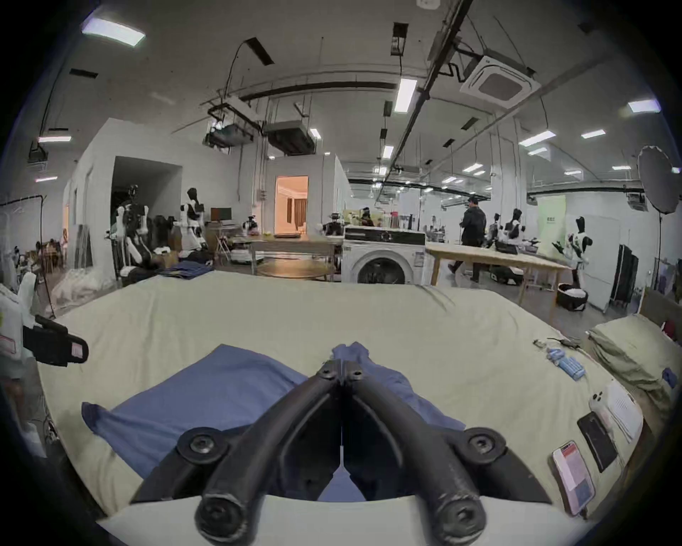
The surface at <257, 293> and the surface at <244, 212>: which is further from the camera?
=> surface at <244, 212>
For my depth test, please say which of the surface at <383, 356> and the surface at <254, 239> is the farther object.
=> surface at <254, 239>
How far apart, point to point, are the surface at <219, 247> and the surface at <383, 356>? In m, please.
=> 4.78
The surface at <320, 213> and the surface at <441, 215>: which is further from the camera?
=> surface at <441, 215>
At what distance from the camera does the surface at <219, 247> appear? In m, please.
=> 4.13
What's the straight distance from the surface at <254, 239> over to the surface at <320, 213>? In m, please.
=> 4.85
Estimate the real-world distance between the surface at <441, 215> and the surface at <244, 212>. In m, please.
=> 7.17
